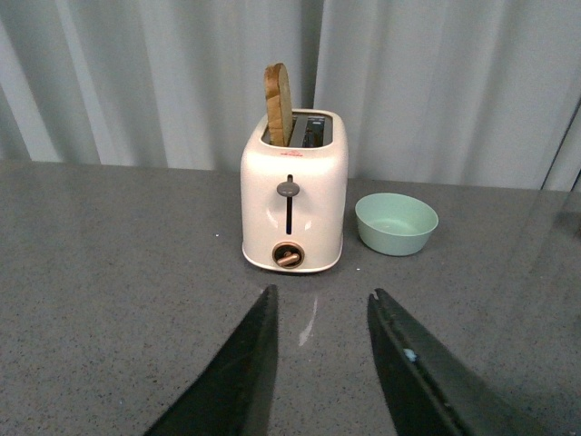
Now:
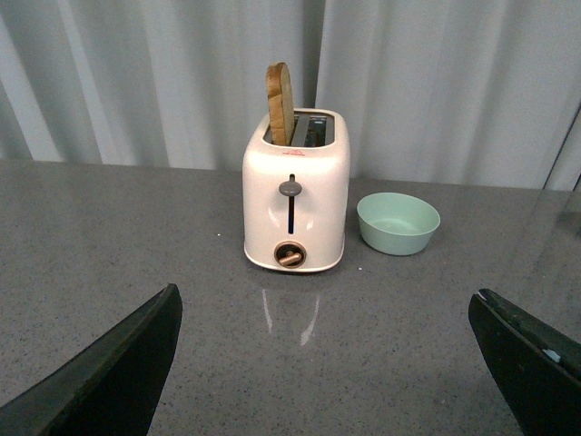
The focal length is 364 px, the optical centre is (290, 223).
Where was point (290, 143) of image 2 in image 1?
[288, 143]
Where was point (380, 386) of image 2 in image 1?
[378, 386]
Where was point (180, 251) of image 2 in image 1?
[178, 251]
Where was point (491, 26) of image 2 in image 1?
[489, 27]
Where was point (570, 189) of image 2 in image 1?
[568, 189]
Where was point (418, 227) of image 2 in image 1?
[416, 228]
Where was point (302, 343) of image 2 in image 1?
[300, 344]
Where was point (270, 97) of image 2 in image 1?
[268, 98]
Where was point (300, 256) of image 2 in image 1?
[298, 257]
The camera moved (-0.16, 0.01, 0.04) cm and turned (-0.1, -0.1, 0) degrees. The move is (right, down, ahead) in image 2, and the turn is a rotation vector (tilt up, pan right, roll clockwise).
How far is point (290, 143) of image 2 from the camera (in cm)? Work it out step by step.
Same point in image 1: (288, 143)
Lens distortion: small
With the camera's turn undone = (288, 143) rotated by (0.1, 0.1, 0) degrees = (289, 142)
Disparity in x = 289 - 290 = -1 px, too small to triangulate
Depth ~ 46.1 cm
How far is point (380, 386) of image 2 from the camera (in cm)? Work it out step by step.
Same point in image 1: (378, 386)
Lens distortion: small
With the camera's turn undone = (378, 386) rotated by (0.1, 0.1, 0) degrees = (379, 385)
Disparity in x = 379 - 380 = -1 px, too small to triangulate
Depth ~ 34.3 cm
